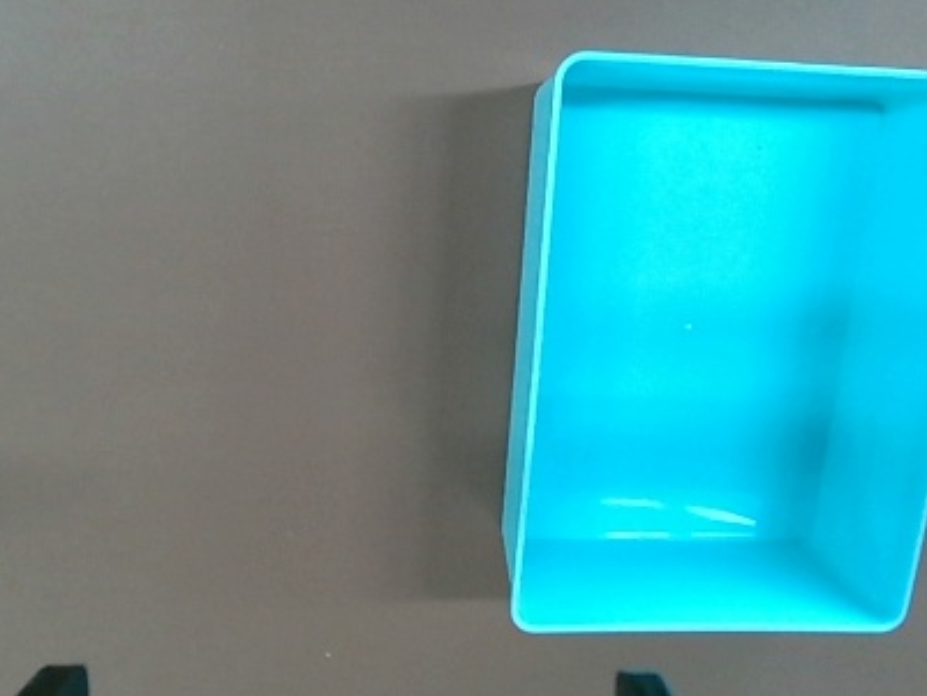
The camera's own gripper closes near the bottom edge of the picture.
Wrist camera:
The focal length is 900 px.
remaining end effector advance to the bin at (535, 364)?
32 cm
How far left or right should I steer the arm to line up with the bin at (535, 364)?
right by 8 cm
